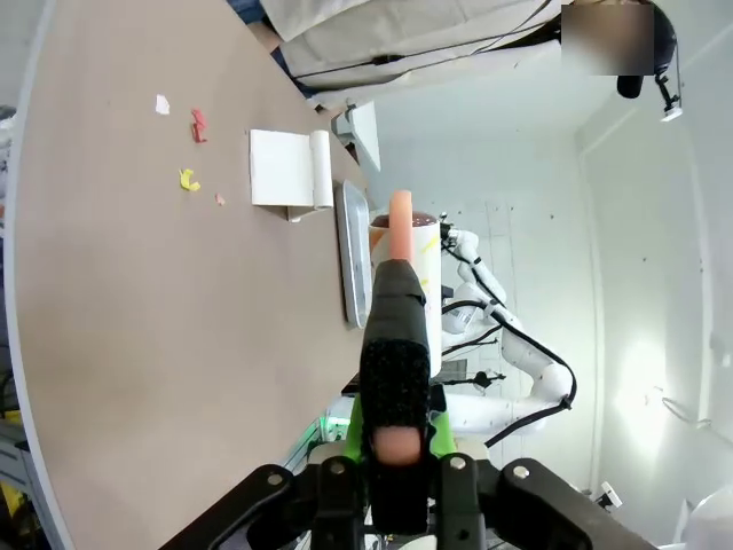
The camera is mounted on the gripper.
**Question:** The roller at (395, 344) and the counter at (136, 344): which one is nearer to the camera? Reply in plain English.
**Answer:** The nearer one is the roller.

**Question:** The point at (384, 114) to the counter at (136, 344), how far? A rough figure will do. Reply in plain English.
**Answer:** Around 4.0 metres, point to point.

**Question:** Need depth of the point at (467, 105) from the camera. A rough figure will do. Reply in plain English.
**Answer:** About 3.6 metres.

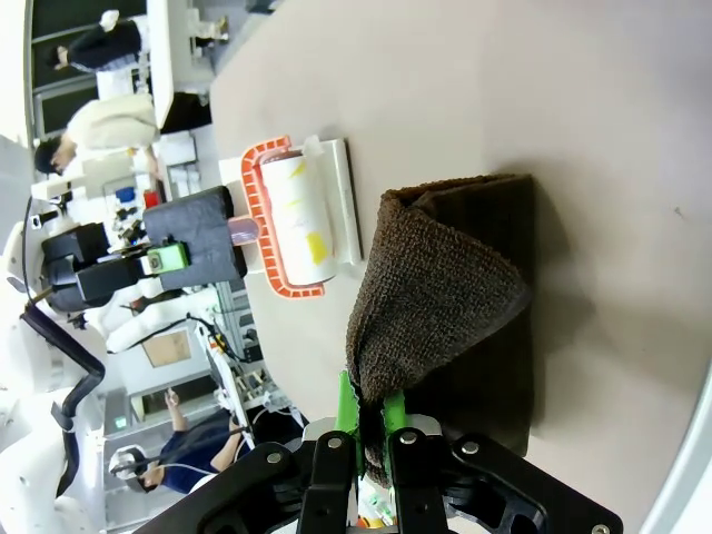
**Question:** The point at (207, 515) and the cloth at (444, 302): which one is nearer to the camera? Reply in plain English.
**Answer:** The nearer one is the point at (207, 515).

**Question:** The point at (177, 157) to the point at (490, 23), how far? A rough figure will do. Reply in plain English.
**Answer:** Around 5.5 metres, point to point.

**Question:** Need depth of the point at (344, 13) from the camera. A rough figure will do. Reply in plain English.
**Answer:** About 0.3 metres.

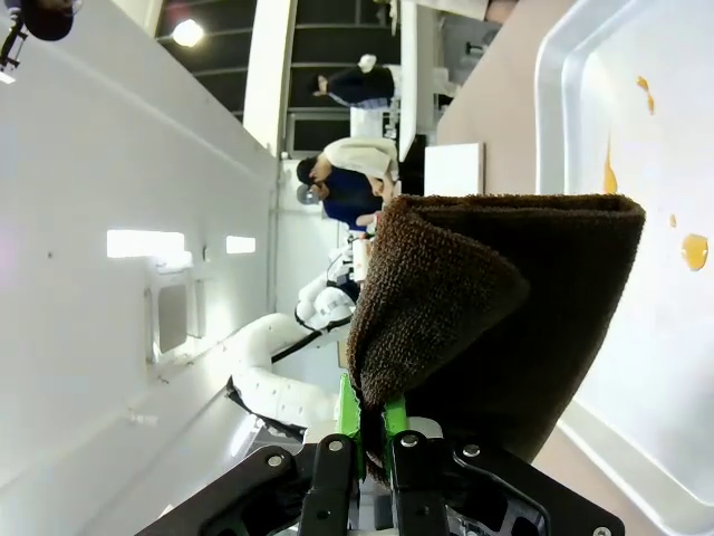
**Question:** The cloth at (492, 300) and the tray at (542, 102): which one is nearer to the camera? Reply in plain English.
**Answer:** The nearer one is the cloth.

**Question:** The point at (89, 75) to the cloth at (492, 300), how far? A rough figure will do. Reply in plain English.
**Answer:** Around 2.6 metres, point to point.

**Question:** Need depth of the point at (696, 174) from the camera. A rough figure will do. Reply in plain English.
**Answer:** About 0.2 metres.

